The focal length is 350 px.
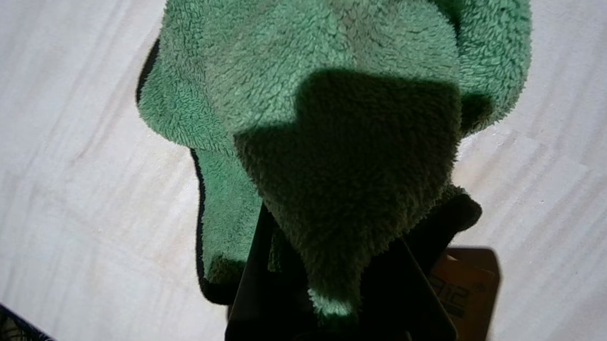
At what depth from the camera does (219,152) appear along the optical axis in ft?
0.451

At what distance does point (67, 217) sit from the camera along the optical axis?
17.9 centimetres

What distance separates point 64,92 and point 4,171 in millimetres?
59

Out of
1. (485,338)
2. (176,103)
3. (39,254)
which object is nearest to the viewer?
(176,103)

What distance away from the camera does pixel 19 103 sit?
17.9 cm

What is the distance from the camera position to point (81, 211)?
0.178 meters

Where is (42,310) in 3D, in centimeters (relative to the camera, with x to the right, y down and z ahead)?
(-14.7, 7.9, 18.7)

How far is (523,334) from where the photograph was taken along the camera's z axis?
149mm

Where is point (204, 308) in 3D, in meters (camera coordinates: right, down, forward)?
(-0.049, 0.069, 0.170)

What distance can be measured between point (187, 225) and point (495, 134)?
0.144m

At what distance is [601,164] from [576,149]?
0.036 feet

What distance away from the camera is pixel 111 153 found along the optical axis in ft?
0.566

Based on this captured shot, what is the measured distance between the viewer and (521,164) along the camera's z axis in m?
0.145

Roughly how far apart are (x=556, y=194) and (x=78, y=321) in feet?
0.791

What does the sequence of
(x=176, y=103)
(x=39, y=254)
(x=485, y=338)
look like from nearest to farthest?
(x=176, y=103) < (x=485, y=338) < (x=39, y=254)

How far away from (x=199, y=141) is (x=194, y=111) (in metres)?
0.012

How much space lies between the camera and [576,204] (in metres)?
0.143

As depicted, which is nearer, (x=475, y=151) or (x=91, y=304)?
(x=475, y=151)

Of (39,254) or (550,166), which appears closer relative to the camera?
(550,166)

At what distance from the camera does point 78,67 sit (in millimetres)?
172

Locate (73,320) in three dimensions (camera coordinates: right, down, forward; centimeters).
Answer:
(-12.7, 8.3, 18.4)

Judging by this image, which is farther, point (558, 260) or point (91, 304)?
point (91, 304)

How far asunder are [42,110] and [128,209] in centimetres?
7.0
